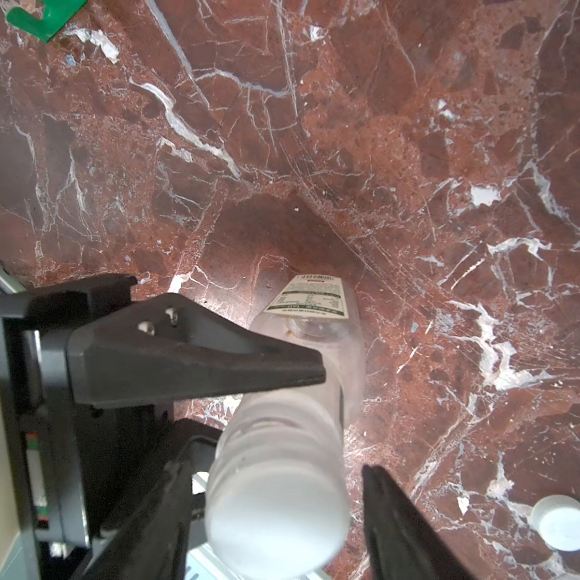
In gripper coordinates, the vertical delta from the gripper's pointing axis to the white cap at 560,518 is 0.184 metres down.
The lateral correction needed for the white cap at 560,518 is to the right.
To be level with the white cap at 560,518, the gripper must still advance 0.100 metres.
